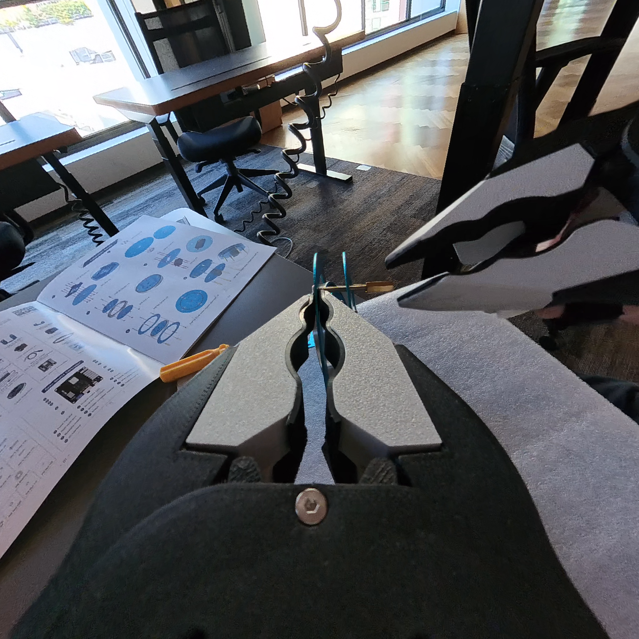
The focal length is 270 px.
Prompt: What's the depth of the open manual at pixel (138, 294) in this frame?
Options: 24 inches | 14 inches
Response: 14 inches

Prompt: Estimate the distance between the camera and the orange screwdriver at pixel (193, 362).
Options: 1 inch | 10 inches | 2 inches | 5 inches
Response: 10 inches

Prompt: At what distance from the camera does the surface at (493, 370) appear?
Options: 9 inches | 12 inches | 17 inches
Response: 9 inches

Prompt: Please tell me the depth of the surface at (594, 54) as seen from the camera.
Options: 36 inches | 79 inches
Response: 36 inches

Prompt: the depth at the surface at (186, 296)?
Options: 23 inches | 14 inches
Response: 14 inches

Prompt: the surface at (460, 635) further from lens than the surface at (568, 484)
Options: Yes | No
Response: No

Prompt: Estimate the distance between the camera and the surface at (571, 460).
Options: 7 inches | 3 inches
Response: 7 inches

